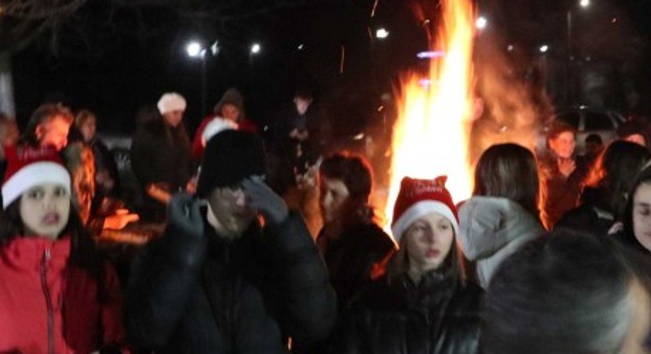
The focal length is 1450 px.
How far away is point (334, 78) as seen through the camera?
161ft

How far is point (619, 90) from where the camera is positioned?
2049 inches

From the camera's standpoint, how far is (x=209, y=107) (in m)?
48.2

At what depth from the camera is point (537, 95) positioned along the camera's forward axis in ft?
74.4

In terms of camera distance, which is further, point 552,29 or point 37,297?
point 552,29

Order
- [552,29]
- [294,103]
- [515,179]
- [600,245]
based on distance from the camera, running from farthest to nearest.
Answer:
[552,29] → [294,103] → [515,179] → [600,245]

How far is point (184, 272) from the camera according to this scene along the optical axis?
4.88 m

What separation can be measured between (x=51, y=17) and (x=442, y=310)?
2258 cm

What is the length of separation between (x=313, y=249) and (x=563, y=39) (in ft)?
166

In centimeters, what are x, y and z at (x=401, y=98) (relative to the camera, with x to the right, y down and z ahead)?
(91, -93, 1722)

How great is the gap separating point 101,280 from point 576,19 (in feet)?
169

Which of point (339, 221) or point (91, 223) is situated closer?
point (339, 221)

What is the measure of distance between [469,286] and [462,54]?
11.2 m

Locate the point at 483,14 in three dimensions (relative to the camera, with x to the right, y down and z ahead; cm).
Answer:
(602, -616, 5461)

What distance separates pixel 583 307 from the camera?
2614 mm

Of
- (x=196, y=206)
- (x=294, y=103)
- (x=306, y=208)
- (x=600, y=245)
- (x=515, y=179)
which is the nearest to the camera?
(x=600, y=245)

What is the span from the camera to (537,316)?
8.56 ft

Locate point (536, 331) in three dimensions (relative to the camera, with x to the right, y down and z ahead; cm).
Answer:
(38, 28, 260)

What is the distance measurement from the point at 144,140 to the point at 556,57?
4282 cm

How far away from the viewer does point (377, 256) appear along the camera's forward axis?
689cm

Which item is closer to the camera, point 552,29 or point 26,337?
point 26,337

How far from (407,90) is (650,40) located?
1459 inches

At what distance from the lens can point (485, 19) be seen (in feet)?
178
